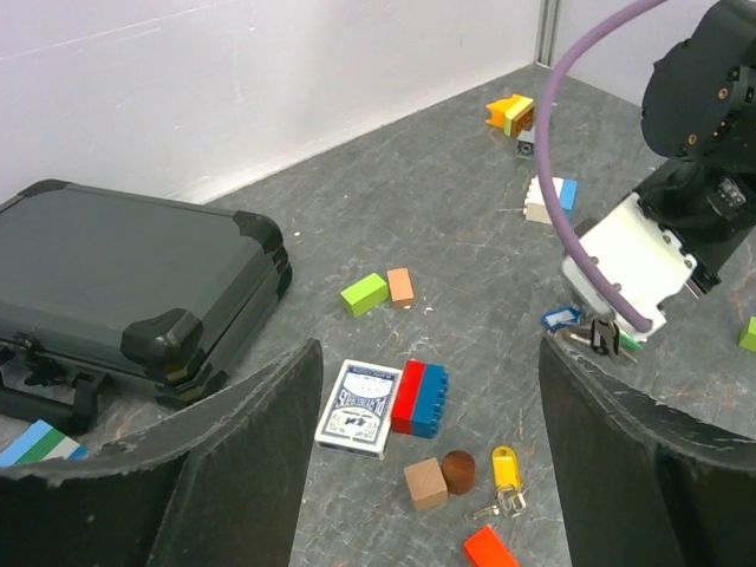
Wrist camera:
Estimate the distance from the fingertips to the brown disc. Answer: Roughly 32.0 cm
